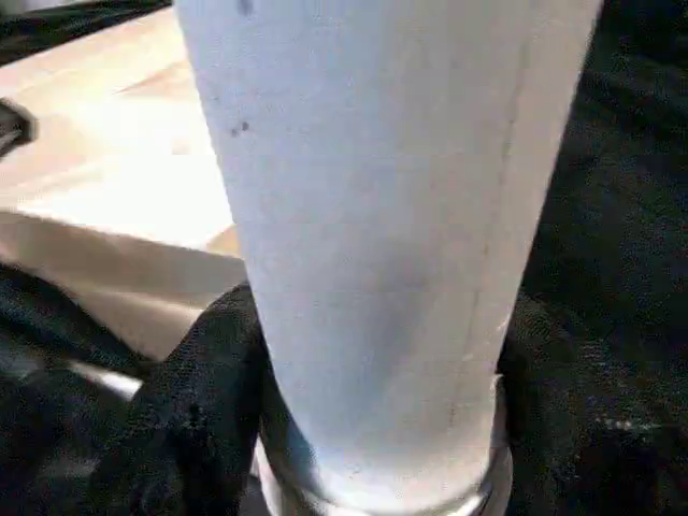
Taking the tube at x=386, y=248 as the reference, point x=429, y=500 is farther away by 3.0 centimeters.
